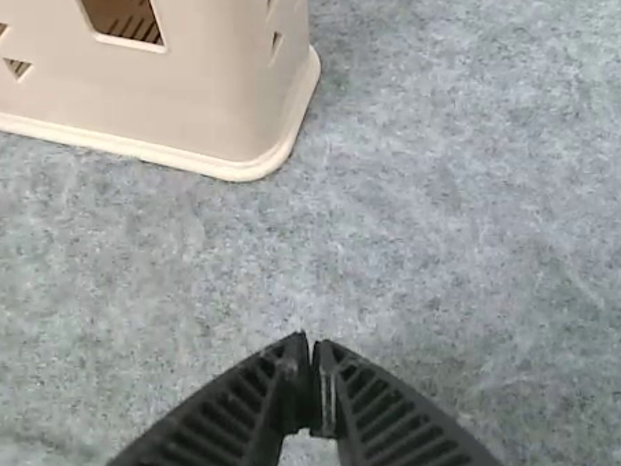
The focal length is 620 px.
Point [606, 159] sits 211mm from the camera.
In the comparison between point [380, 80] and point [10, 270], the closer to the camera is point [10, 270].
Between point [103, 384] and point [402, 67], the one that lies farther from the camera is point [402, 67].
